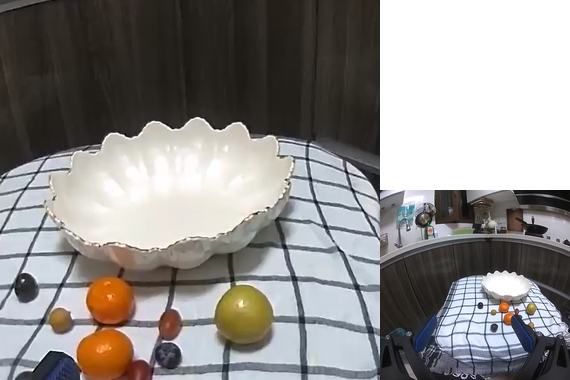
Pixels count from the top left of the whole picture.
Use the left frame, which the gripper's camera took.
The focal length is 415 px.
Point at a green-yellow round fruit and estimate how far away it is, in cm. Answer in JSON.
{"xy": [244, 314], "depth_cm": 31.4}
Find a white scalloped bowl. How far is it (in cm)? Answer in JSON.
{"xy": [170, 199], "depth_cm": 51.9}
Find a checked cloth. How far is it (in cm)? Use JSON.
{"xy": [311, 373], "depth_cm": 30.6}
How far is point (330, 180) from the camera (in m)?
0.544
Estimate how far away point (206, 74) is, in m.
0.909
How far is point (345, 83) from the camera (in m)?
0.689
